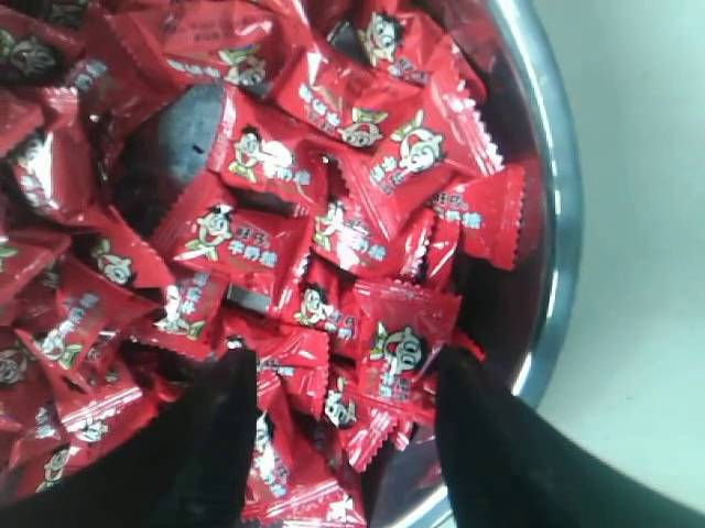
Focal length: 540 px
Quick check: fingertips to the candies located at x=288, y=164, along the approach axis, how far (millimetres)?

47

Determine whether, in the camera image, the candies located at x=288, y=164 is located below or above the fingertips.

above

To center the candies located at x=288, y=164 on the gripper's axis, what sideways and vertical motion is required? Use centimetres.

left 1.6 / up 3.9

